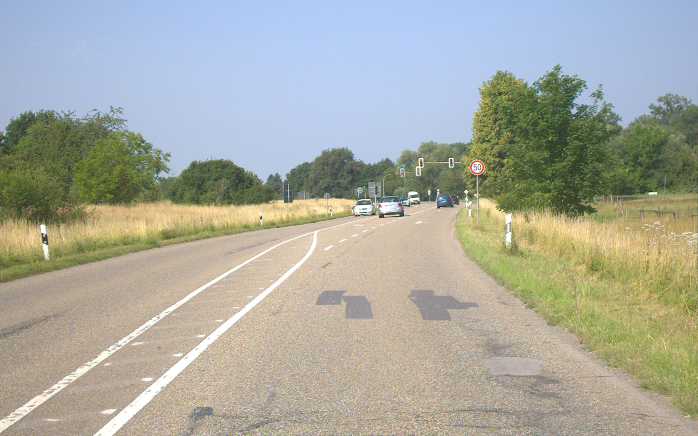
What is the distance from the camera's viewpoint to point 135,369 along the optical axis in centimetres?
1106

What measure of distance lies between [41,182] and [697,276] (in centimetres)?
6241

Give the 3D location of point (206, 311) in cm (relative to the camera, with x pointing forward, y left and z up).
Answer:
(1638, 185, -128)

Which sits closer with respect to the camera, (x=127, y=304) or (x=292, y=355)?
(x=292, y=355)

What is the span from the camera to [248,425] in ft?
27.6

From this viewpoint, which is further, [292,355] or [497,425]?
[292,355]

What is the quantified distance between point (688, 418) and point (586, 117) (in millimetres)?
41073

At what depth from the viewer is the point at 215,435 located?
8026 millimetres

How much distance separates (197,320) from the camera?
15.3 meters

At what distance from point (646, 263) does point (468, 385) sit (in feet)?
41.2

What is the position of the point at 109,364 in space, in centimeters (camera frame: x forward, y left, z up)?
(1133, 215, -136)

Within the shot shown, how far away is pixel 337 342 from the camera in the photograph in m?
13.0

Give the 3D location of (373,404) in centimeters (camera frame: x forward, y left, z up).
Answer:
(916, -20, -140)

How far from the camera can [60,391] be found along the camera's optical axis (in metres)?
9.78

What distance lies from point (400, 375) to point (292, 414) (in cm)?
209

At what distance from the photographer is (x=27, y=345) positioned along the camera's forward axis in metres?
12.7

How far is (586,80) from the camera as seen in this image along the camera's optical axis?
48.5 meters

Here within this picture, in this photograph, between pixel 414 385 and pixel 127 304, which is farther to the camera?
pixel 127 304

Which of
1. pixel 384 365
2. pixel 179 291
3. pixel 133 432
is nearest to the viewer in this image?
pixel 133 432

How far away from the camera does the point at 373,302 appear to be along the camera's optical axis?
17687 millimetres

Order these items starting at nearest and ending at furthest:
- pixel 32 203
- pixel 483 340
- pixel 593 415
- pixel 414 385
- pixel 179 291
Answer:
pixel 593 415
pixel 414 385
pixel 483 340
pixel 179 291
pixel 32 203

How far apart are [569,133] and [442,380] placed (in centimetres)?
3870

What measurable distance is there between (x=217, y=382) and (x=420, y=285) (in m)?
10.9
